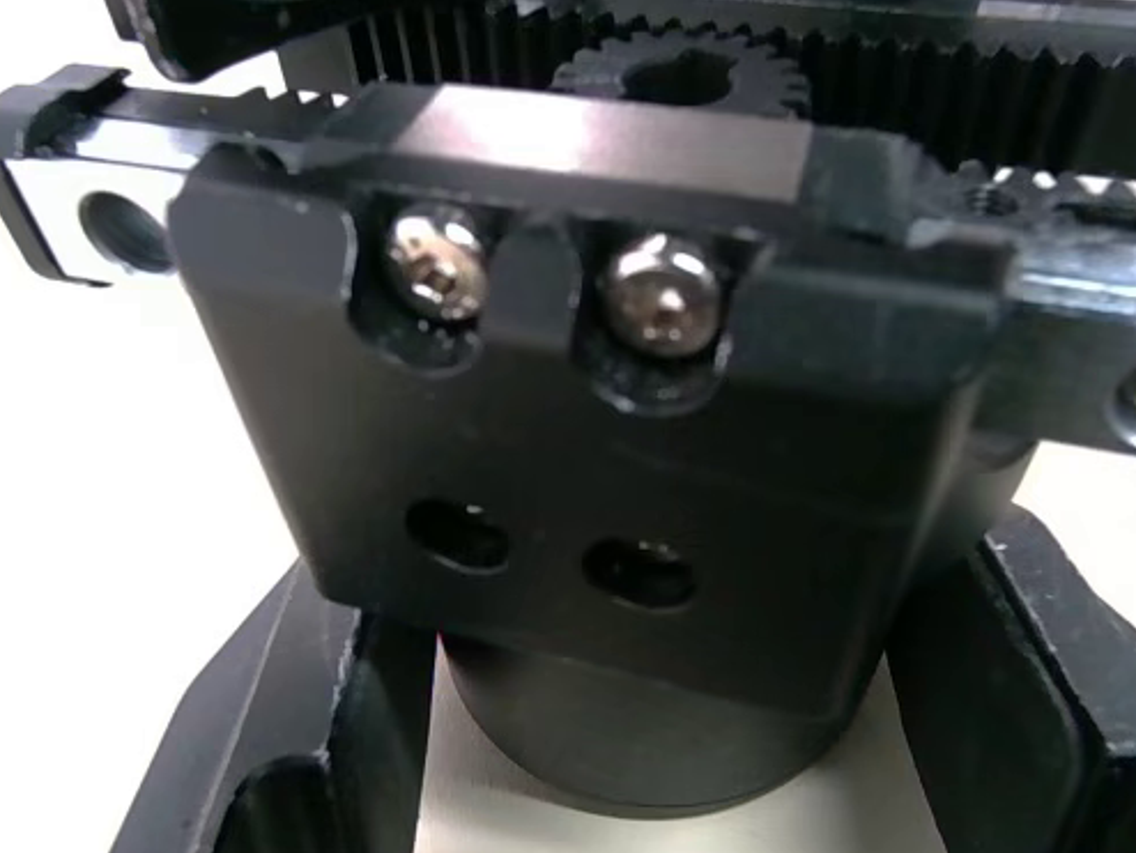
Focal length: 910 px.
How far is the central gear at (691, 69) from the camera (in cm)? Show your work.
Actual size ≈ 1.6 cm
Endpoints: (576, 56), (807, 82)
Apparent size = √((807 - 576)² + (82 - 56)²) = 232 px
Depth = focal length × actual size / apparent size = 910 × 1.6 / 232 = 6.3 cm
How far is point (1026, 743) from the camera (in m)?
0.062
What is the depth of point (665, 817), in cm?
8.3
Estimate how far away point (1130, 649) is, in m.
0.062
